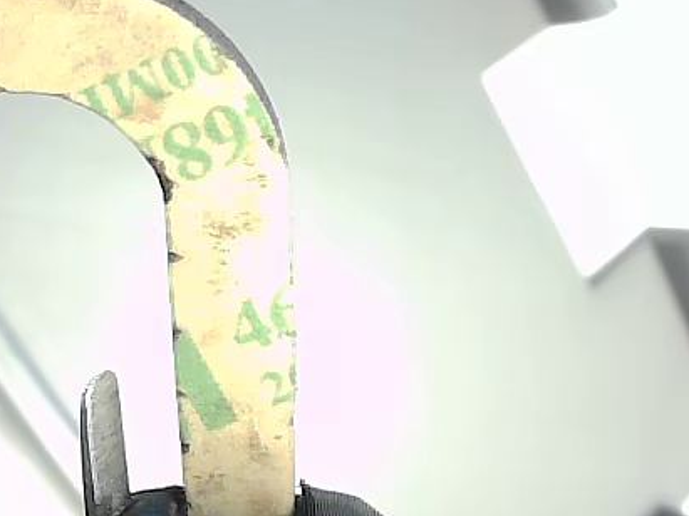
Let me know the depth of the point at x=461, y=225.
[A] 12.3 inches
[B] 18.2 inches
A
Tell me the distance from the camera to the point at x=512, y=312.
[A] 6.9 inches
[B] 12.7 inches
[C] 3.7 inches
B
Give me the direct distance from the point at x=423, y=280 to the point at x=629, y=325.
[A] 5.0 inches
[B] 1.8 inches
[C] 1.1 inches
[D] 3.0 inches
D
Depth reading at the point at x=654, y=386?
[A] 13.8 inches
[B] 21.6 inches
A
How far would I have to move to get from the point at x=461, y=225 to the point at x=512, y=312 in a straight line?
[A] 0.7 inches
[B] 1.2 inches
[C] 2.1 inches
B
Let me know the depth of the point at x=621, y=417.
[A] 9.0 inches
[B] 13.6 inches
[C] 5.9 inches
B
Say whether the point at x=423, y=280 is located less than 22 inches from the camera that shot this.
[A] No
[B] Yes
B
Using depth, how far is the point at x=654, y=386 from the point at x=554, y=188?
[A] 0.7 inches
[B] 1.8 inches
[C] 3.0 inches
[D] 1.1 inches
C
